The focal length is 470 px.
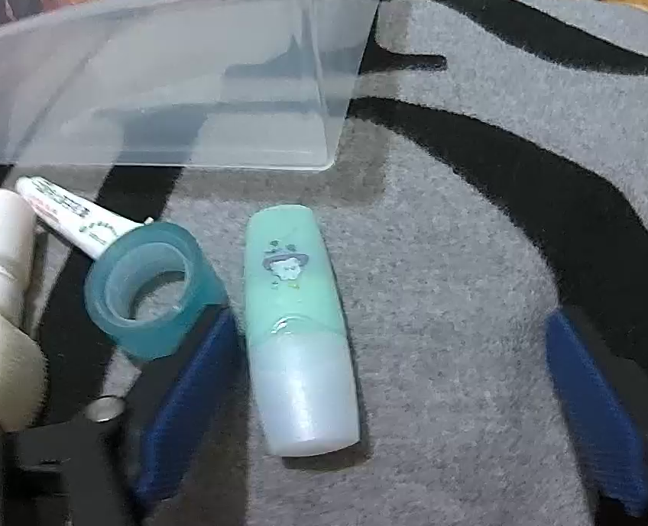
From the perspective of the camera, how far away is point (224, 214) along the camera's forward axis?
6.20 inches

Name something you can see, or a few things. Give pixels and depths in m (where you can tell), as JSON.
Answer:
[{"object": "white tube", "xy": [77, 221], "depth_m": 0.153}, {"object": "teal tape roll", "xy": [153, 289], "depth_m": 0.144}, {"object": "clear plastic bin", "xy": [153, 83]}, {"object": "mint green bottle", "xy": [299, 327], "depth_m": 0.114}]

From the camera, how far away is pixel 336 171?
0.525 ft

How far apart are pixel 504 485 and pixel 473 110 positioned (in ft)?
0.43

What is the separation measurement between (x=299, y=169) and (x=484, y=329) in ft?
0.28

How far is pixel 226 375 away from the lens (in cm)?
11.1

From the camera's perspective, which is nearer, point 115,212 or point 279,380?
point 279,380

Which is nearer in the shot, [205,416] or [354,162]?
[205,416]

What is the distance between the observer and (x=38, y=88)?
152 mm

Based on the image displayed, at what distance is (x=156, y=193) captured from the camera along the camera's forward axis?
170 millimetres

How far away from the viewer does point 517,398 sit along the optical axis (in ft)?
0.34

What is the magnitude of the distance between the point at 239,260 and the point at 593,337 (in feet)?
0.34

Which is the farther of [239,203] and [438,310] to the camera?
[239,203]

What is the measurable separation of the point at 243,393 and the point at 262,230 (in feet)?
0.15

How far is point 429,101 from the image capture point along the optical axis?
0.566 feet

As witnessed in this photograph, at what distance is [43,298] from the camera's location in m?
0.15

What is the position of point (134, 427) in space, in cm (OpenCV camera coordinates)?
(-3.4, 3.0, 7.6)

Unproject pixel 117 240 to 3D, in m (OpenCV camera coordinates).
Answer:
(-0.064, -0.005, 0.135)
